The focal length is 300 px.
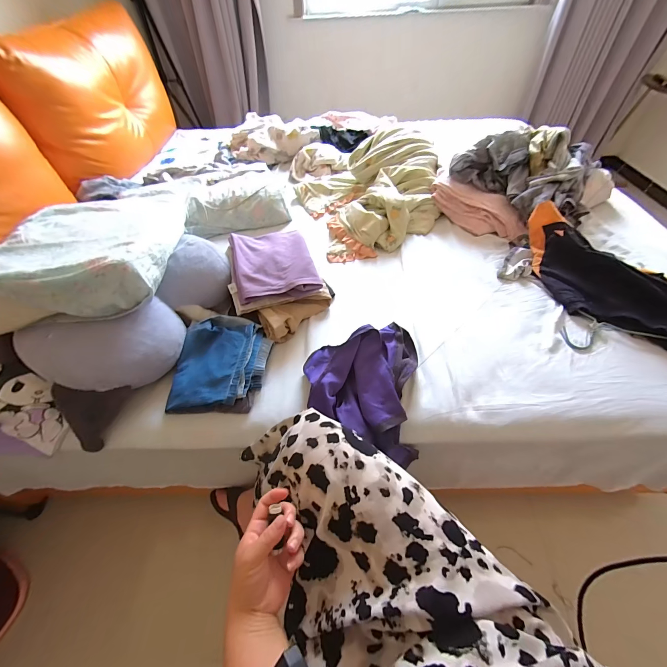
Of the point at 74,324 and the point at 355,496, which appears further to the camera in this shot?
the point at 74,324

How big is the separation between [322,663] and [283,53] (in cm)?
297.0

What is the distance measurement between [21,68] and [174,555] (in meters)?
2.103

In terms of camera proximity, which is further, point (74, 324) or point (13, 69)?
point (13, 69)

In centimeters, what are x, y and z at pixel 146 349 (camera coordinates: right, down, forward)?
(-36.6, 3.2, 58.7)

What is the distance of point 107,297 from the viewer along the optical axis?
0.532 metres

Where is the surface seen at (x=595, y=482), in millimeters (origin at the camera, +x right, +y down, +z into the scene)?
(690, 392, 790)

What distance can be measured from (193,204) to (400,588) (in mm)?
1130

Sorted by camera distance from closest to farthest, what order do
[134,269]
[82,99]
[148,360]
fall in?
[134,269]
[148,360]
[82,99]

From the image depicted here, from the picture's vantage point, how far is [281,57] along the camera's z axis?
212.7 cm

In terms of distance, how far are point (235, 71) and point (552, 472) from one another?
9.191 ft

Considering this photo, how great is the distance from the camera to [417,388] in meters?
0.632

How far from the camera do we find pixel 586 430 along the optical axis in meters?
0.616

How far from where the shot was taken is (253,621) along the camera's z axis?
0.334 metres

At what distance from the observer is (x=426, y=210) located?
1.025 meters

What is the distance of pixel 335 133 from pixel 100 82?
0.964 metres

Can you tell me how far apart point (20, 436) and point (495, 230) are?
129.4cm

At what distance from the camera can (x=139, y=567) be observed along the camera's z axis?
4.823 feet

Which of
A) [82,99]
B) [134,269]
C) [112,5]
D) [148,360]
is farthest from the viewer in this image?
[112,5]

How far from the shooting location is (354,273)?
881 millimetres

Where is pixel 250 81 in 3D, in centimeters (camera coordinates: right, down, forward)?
(-58.7, -177.5, 211.5)

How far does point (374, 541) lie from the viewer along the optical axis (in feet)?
1.247

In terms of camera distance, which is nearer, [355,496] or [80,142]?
[355,496]
